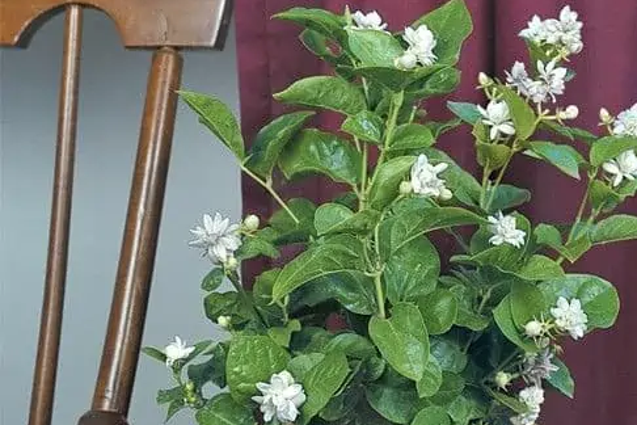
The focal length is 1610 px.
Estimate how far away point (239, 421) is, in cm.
101.3
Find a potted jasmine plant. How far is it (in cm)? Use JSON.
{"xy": [409, 345], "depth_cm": 98.9}
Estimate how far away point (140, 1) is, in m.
1.356
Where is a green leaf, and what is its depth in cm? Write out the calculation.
Pixel: (424, 222)
Edge pixels: (380, 231), (484, 218)
Span in pixels = sqrt((484 - 380)^2 + (231 - 218)^2) = 105 px
True span: about 6.5 cm
Depth = focal length * true span / span in pixels = 1610 * 6.5 / 105 = 99.7 cm
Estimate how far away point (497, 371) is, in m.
1.081
